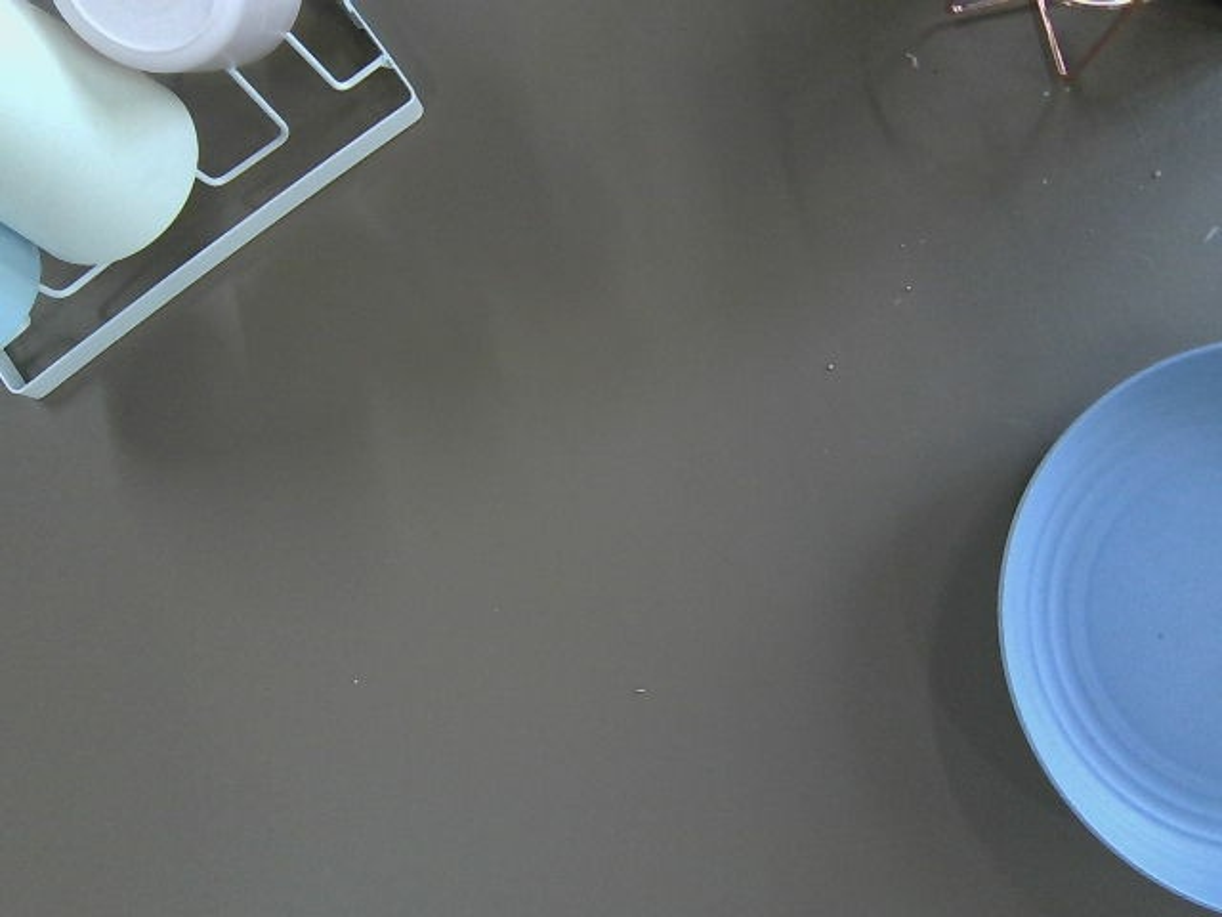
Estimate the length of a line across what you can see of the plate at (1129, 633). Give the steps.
Actual size ~ 17.6 cm
Opposite edges: (1109, 392), (1109, 847)
Size in the image = 847 - 392 = 455 px
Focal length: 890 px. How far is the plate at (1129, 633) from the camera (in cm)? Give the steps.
Distance = focal length * actual size / size in the image = 890 * 17.6 / 455 = 34.4 cm
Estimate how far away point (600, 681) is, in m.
0.38
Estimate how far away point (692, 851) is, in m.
0.37
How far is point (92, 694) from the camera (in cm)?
39.3
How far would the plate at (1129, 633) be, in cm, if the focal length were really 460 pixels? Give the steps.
Distance = focal length * actual size / size in the image = 460 * 17.6 / 455 = 17.8 cm
